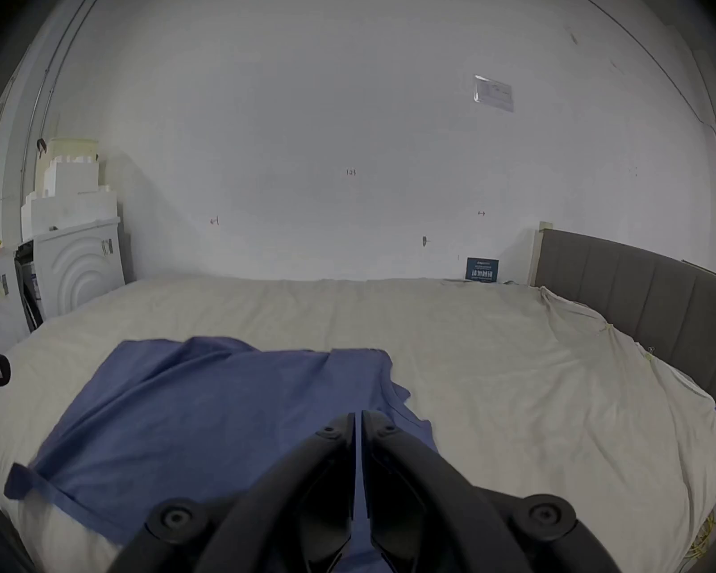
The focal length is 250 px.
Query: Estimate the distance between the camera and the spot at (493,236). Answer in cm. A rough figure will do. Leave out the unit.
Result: 111
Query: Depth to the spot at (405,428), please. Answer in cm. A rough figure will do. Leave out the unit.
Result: 31
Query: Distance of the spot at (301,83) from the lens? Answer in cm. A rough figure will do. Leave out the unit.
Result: 90
